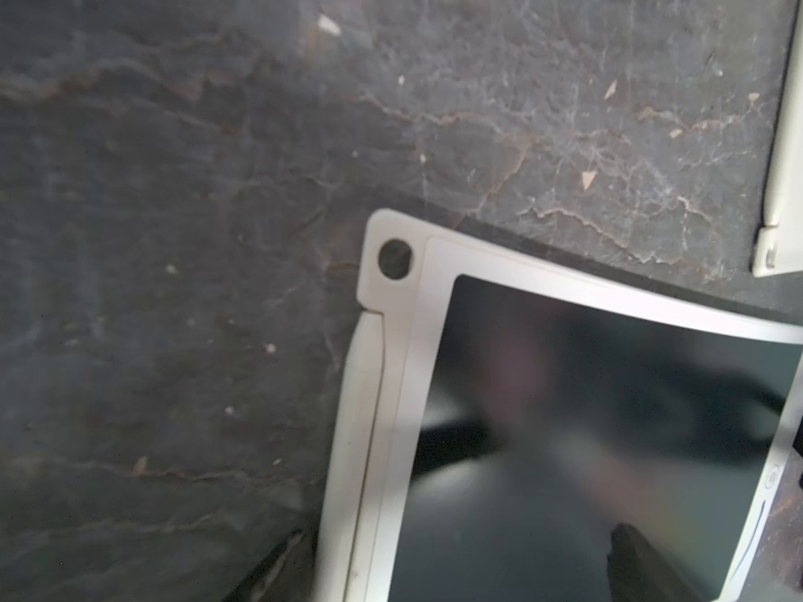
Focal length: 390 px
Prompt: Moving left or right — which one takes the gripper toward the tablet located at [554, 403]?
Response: Right

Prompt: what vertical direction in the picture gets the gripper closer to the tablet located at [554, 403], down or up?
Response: Up

